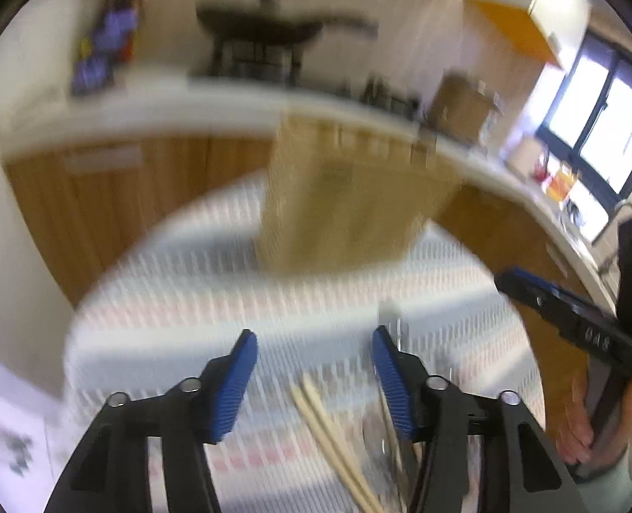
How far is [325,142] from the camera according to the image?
222 millimetres

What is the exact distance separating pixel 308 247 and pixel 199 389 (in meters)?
0.170

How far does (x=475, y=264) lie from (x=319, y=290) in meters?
0.312

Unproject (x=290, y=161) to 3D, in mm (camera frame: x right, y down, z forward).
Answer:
(-17, -65, 170)

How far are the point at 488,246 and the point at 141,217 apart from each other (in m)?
1.177

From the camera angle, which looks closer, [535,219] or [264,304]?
[264,304]

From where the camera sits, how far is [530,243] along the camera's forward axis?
2.481 ft

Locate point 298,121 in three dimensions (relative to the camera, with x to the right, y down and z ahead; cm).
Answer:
(-1.4, -11.3, 19.9)

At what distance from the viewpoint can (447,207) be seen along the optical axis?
0.675 metres

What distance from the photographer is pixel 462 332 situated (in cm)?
28.8

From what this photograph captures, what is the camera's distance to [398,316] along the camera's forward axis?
10.83 inches

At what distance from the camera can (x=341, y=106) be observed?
434 mm

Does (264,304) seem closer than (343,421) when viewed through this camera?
No

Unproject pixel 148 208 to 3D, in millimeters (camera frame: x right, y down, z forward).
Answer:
(-289, -87, 382)

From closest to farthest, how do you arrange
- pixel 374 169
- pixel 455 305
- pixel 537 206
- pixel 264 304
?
pixel 374 169
pixel 264 304
pixel 455 305
pixel 537 206

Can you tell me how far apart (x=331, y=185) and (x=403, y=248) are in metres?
0.158

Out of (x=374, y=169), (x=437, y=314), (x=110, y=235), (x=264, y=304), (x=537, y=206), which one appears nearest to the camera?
(x=374, y=169)

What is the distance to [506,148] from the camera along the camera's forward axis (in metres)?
1.077

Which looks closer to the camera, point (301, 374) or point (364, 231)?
point (301, 374)

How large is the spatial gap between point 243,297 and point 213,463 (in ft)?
0.489

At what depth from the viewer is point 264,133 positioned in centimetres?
35.4

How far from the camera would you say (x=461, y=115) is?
0.742 m

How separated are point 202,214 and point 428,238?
33.6 centimetres
